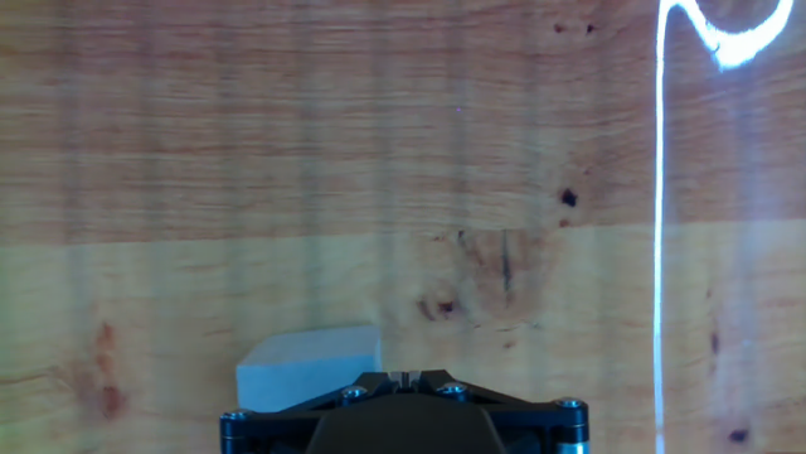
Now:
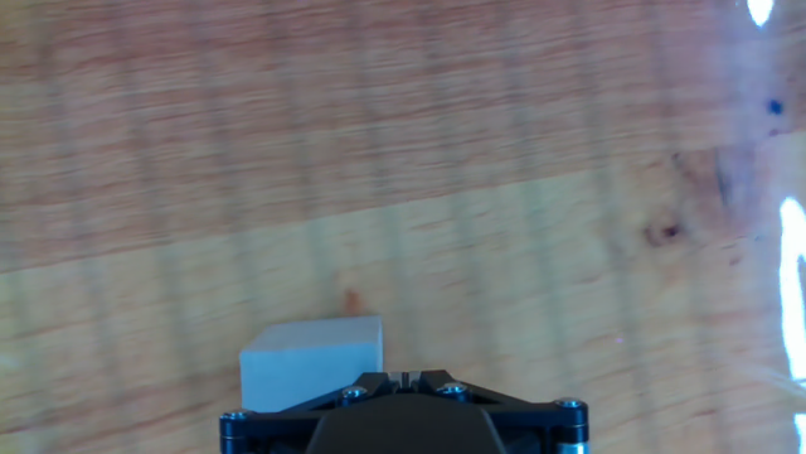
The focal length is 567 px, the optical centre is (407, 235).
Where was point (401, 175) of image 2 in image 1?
[177, 212]
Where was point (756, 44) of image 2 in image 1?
[556, 134]
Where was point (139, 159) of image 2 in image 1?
out of view
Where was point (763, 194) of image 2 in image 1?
[547, 283]
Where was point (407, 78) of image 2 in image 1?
[197, 114]
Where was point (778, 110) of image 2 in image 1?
[572, 202]
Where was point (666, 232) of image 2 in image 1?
[442, 307]
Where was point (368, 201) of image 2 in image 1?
[138, 233]
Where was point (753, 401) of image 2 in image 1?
out of view
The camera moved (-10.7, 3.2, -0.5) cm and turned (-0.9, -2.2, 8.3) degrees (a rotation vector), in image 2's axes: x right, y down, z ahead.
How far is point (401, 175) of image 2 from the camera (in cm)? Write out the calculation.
Same point in image 1: (177, 212)
Lens distortion: small
With the camera's turn undone = (177, 212) rotated by (0.9, 2.2, -8.3) degrees = (200, 235)
Disparity in x = 200 - 401 = -201 px
Pixels from centre = 200 - 407 = -207 px
Depth = (focal length * move right - pixels from centre * move ahead) / disparity = (567 * (-10.7) - (-207) * (-0.5)) / (-201) = (-6066.9 - 103.5) / (-201) = -6170.4 / (-201) = 30.7 cm
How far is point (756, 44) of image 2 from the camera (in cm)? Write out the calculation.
Same point in image 1: (556, 134)
Lens distortion: small
With the camera's turn undone = (556, 134) rotated by (0.9, 2.2, -8.3) degrees = (563, 101)
Disparity in x = 563 - 756 = -193 px
Pixels from centre = 563 - 407 = 156 px
Depth = (focal length * move right - pixels from centre * move ahead) / disparity = (567 * (-10.7) - 156 * (-0.5)) / (-193) = (-6066.9 - (-78)) / (-193) = -5988.9 / (-193) = 31.0 cm
